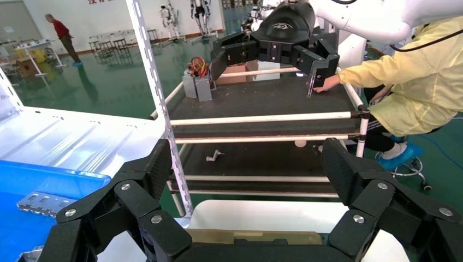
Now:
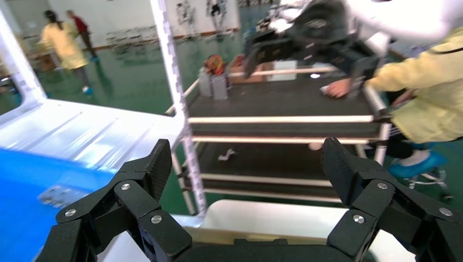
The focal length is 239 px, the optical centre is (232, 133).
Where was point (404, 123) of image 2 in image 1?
[384, 118]
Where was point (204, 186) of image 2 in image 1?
[190, 188]
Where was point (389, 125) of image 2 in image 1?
[366, 120]
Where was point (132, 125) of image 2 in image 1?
[114, 129]
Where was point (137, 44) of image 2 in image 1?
[121, 47]
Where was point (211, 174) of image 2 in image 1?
[199, 176]
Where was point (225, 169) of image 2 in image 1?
[212, 170]
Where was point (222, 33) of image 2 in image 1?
[207, 35]
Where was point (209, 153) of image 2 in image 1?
[196, 154]
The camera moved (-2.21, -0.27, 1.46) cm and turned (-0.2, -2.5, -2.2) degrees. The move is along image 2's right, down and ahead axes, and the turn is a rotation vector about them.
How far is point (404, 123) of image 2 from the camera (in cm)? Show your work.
In image 1: (384, 118)
Lens distortion: small
Corrected for the turn = (384, 118) rotated by (0.2, 2.5, 2.2) degrees = (400, 123)
Disparity in x = 400 - 404 = -4 px, too small to triangulate
Depth ≈ 138.5 cm
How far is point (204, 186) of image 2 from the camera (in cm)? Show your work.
In image 1: (190, 188)
Lens distortion: small
Corrected for the turn = (190, 188) rotated by (0.2, 2.5, 2.2) degrees = (199, 185)
Disparity in x = 199 - 204 = -5 px, too small to triangulate
Depth ≈ 148.7 cm
